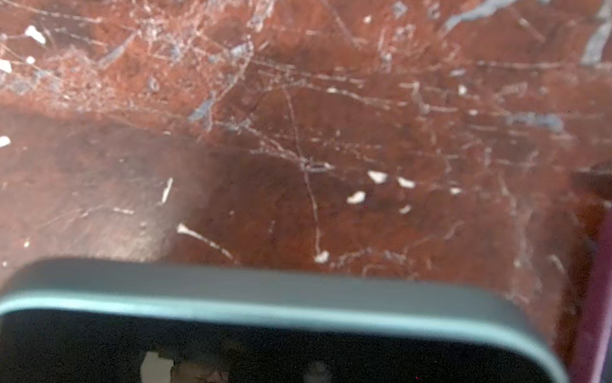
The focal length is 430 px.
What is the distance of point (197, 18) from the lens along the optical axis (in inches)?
3.49

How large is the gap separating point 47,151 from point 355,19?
0.250ft

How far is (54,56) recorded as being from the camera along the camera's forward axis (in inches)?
3.57

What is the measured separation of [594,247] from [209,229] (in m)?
0.080

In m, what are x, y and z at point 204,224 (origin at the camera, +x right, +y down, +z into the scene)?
(-0.024, 0.007, 0.098)

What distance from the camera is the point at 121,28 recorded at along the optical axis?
0.089 m

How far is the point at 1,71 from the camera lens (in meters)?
0.091

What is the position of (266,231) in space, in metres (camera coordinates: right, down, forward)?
(-0.010, 0.008, 0.098)

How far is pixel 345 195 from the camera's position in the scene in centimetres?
9.6

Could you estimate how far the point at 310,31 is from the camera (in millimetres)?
89

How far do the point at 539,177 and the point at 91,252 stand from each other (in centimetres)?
10.0

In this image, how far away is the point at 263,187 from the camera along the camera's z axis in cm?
9.6

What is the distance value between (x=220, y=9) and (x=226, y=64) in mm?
11

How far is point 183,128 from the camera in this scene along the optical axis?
0.094 metres

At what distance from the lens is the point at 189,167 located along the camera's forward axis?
0.096 metres

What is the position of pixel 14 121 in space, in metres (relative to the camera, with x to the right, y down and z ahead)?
(-0.070, -0.015, 0.094)

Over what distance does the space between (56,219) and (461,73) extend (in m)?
0.097

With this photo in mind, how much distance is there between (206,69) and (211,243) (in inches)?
1.46
